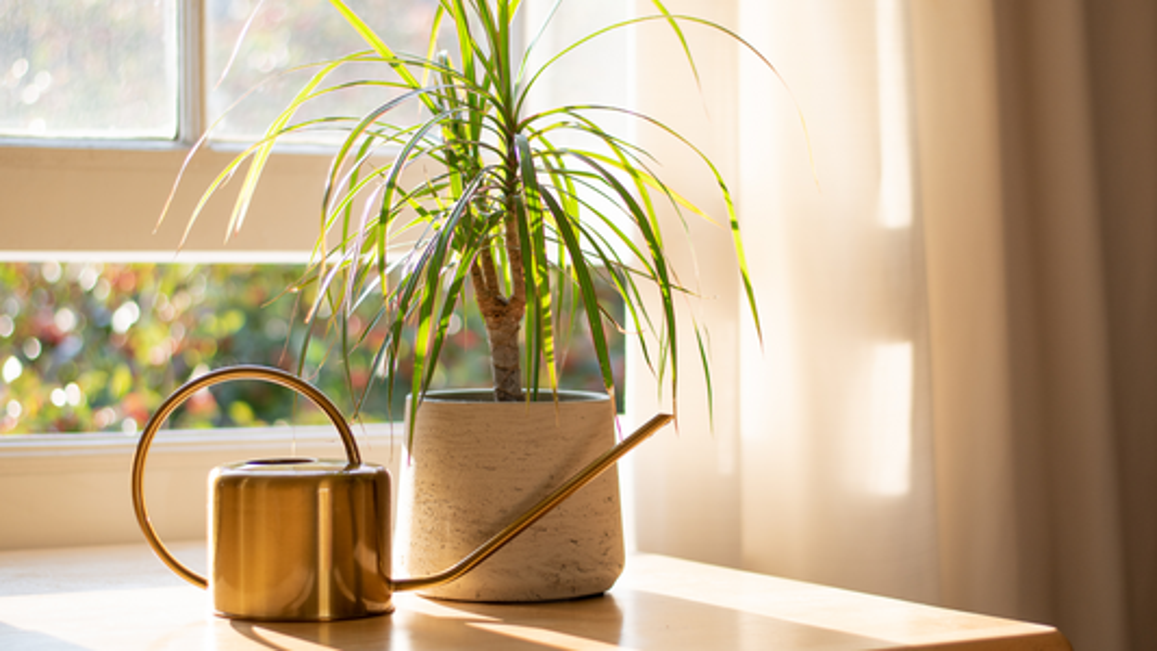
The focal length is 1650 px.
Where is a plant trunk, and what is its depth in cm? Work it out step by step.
Location: (506, 354)
Edge pixels: (504, 307), (509, 400)
Apparent span = √((509 - 504)² + (400 - 307)²) = 93 px
True span ≈ 6.6 cm
Distance from the camera = focal length × true span / apparent span = 1650 × 6.6 / 93 = 117.1 cm
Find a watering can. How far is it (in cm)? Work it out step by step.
Location: (315, 524)
Edge pixels: (142, 524), (667, 419)
Apparent span = √((667 - 142)² + (524 - 419)²) = 535 px
True span ≈ 34.1 cm
Distance from the camera = focal length × true span / apparent span = 1650 × 34.1 / 535 = 105.2 cm
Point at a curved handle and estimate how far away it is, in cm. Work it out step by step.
Location: (183, 398)
Edge pixels: (135, 511), (300, 378)
Apparent span = √((300 - 135)² + (511 - 378)²) = 212 px
True span ≈ 14.0 cm
Distance from the camera = focal length × true span / apparent span = 1650 × 14.0 / 212 = 109.0 cm
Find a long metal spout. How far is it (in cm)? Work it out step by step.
Location: (535, 511)
Edge pixels: (391, 589), (671, 417)
Apparent span = √((671 - 391)² + (589 - 417)²) = 329 px
True span ≈ 21.6 cm
Distance from the camera = focal length × true span / apparent span = 1650 × 21.6 / 329 = 108.3 cm
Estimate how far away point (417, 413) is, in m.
1.14
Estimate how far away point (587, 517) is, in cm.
112.0
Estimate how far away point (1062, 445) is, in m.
1.45
